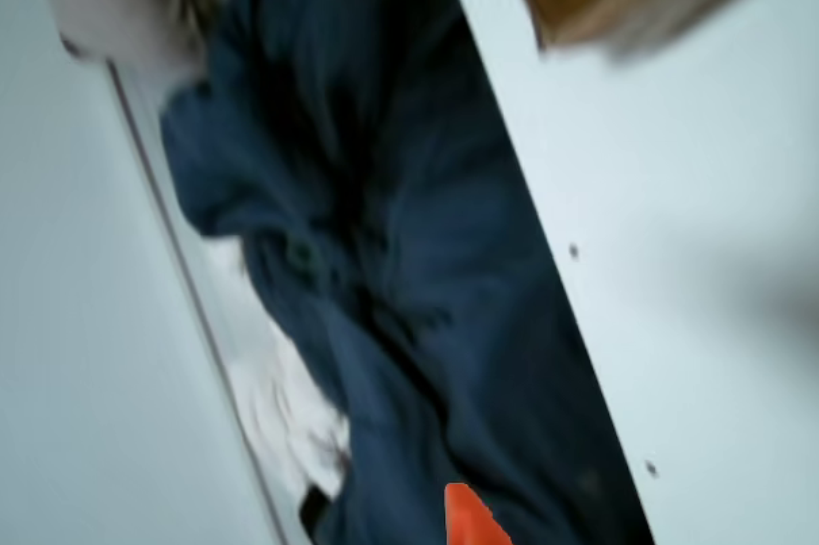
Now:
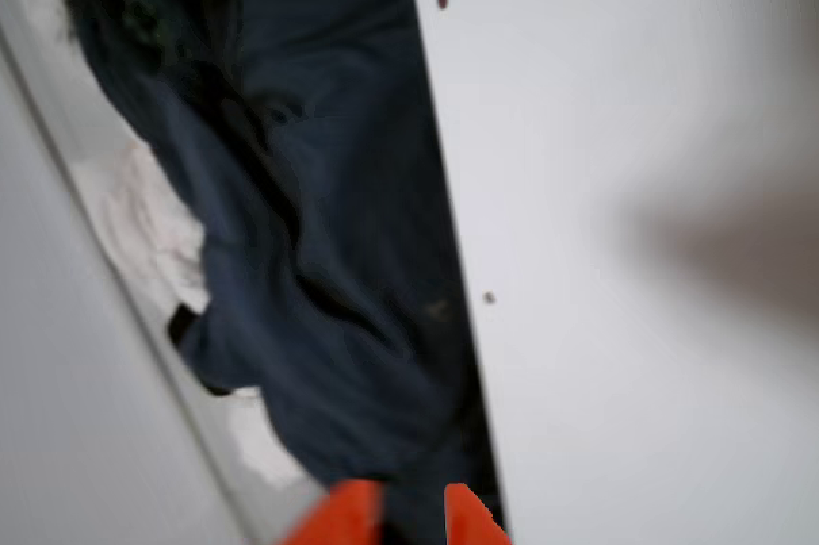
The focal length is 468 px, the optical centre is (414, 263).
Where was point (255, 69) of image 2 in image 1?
[410, 290]
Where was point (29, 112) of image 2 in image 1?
[194, 322]
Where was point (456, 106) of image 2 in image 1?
[593, 320]
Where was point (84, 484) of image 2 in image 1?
out of view
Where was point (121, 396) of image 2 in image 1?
out of view
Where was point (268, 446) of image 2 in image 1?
out of view
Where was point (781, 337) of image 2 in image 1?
out of view
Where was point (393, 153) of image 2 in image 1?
[529, 345]
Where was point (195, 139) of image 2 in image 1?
[357, 343]
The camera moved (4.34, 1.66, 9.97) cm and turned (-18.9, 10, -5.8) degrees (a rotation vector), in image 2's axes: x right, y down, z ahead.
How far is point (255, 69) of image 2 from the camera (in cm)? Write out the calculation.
Same point in image 1: (410, 290)
Lens distortion: small
With the camera's turn undone = (410, 290) rotated by (18.9, -10, 5.8) degrees = (330, 126)
Parallax in x = 330 - 255 = 75 px
Pixels from centre = 330 - 414 = -84 px
Depth = (focal length * move right - pixels from centre * move ahead) / parallax = (468 * 4.34 - (-84) * 9.97) / 75 = (2031.12 - (-837.48)) / 75 = 2868.6 / 75 = 38.2 cm
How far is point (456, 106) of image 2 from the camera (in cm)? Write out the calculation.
Same point in image 1: (593, 320)
Lens distortion: small
With the camera's turn undone = (593, 320) rotated by (18.9, -10, 5.8) degrees = (506, 178)
Parallax in y = 178 - 106 = 72 px
Pixels from centre = 178 - 263 = -85 px
Depth = (focal length * move down - pixels from centre * move ahead) / parallax = (468 * 1.66 - (-85) * 9.97) / 72 = (776.88 - (-847.45)) / 72 = 1624.33 / 72 = 22.6 cm
